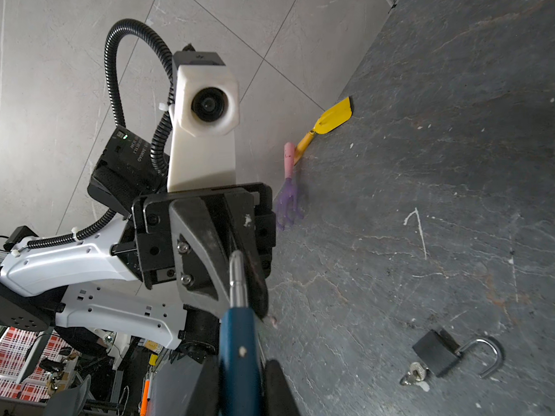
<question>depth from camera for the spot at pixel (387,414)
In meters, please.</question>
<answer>0.310 m</answer>
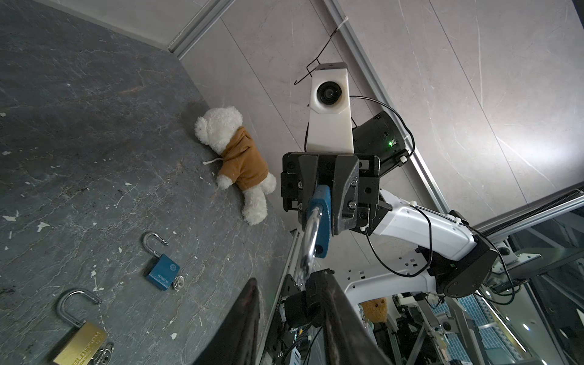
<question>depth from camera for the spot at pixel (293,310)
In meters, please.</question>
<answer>0.458 m</answer>
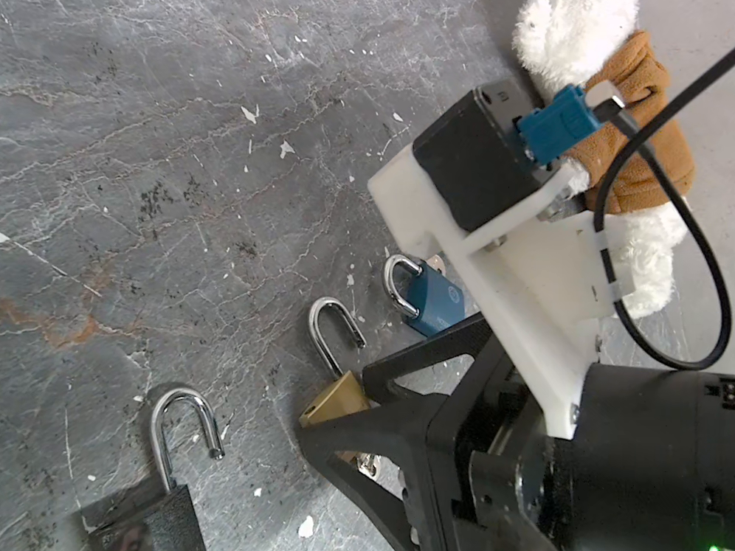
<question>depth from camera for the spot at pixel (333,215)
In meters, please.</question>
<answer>0.268 m</answer>
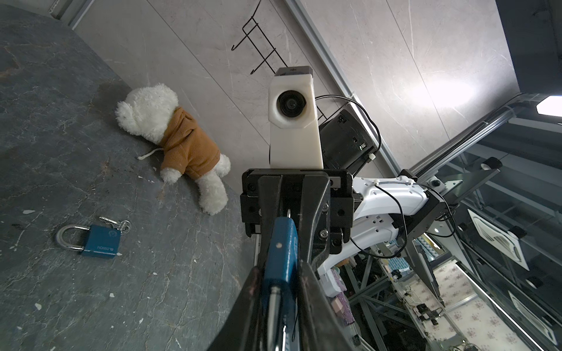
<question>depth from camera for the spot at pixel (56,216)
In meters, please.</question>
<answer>0.246 m</answer>
